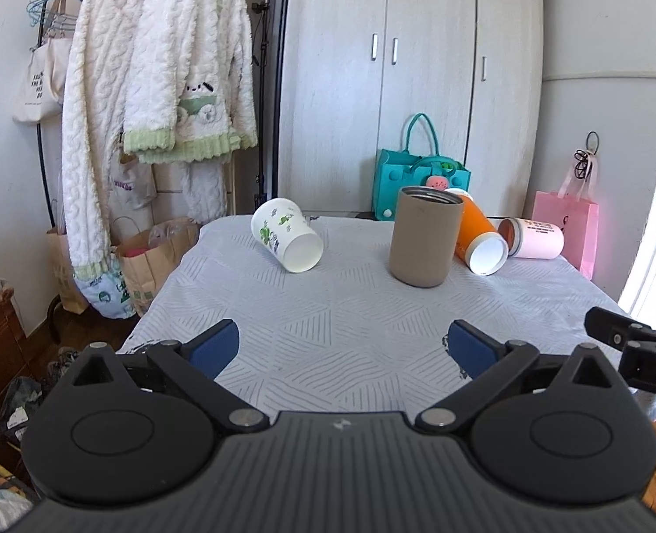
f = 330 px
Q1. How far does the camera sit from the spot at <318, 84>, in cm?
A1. 94.3 cm

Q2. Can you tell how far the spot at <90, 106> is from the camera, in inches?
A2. 24.0 in

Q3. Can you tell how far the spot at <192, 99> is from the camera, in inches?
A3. 25.2 in

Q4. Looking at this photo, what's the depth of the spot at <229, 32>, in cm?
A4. 73.1 cm

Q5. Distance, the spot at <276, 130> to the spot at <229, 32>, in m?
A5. 0.347 m

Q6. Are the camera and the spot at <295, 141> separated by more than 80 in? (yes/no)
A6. No

